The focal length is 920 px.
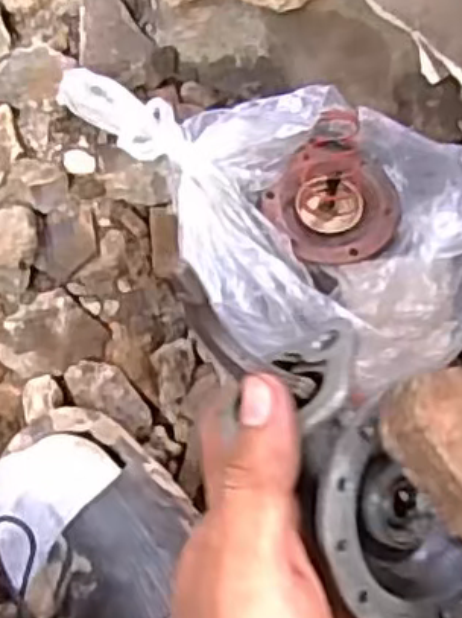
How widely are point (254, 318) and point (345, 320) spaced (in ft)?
0.172

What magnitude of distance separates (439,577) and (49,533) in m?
0.255

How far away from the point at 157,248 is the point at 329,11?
0.179 m

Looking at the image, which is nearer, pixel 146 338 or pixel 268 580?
pixel 268 580

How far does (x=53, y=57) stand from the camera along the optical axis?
1.845 ft

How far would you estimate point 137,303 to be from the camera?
57.6cm

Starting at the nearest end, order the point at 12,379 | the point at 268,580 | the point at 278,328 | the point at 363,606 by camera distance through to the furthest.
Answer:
the point at 268,580
the point at 363,606
the point at 278,328
the point at 12,379

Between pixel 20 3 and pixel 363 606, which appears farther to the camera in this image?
pixel 20 3

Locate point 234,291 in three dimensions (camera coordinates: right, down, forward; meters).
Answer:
(0.002, -0.010, 0.533)

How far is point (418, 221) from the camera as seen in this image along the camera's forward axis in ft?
1.738

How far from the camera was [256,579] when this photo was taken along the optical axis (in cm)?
25.5

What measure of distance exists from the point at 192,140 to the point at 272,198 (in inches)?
2.32

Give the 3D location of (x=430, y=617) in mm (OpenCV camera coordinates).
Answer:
(62, 96, 310)

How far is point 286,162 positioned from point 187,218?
0.065 m

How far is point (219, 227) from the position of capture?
1.726ft

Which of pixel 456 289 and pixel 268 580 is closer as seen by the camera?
pixel 268 580

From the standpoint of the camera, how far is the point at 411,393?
278 mm

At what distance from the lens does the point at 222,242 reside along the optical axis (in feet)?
1.732

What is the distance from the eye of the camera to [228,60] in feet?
1.856

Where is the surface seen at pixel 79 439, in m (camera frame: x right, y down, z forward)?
(-0.084, 0.071, 0.514)

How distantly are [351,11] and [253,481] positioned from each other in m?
0.368

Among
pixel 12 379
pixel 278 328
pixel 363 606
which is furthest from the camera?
pixel 12 379

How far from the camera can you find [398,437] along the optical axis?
11.03 inches
